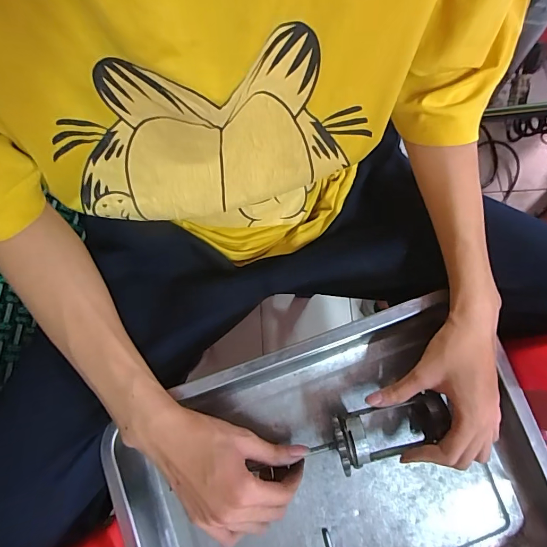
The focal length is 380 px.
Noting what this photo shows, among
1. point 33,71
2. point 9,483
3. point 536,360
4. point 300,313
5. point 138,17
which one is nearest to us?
point 138,17

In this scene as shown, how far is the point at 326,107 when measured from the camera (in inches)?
12.30

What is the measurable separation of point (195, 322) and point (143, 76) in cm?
24.5

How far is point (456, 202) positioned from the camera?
335mm

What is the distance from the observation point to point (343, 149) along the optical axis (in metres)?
0.347

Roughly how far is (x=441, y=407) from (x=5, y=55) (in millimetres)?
416

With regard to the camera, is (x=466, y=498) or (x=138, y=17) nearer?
(x=138, y=17)

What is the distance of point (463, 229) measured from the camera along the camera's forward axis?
33.2 centimetres

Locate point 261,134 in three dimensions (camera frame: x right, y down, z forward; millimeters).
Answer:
(-10, -125, 345)

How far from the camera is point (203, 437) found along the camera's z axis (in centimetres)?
32.0

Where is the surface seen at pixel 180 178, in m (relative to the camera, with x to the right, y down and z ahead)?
(-0.092, -0.094, 0.384)

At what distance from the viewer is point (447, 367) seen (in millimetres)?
324

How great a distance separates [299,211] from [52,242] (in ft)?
0.829

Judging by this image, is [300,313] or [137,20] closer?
[137,20]

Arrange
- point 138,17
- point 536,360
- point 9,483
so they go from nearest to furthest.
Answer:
point 138,17 < point 9,483 < point 536,360

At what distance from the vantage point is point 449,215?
339 millimetres

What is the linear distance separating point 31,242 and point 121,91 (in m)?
0.153

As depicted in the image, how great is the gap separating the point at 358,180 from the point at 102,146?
0.271m

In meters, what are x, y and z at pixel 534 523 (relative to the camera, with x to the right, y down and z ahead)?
(0.262, 0.251, 0.359)

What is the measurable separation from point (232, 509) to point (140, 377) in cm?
13.1

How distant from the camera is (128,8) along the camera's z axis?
207 millimetres

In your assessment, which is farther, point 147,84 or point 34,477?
point 34,477

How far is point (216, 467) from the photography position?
0.997ft
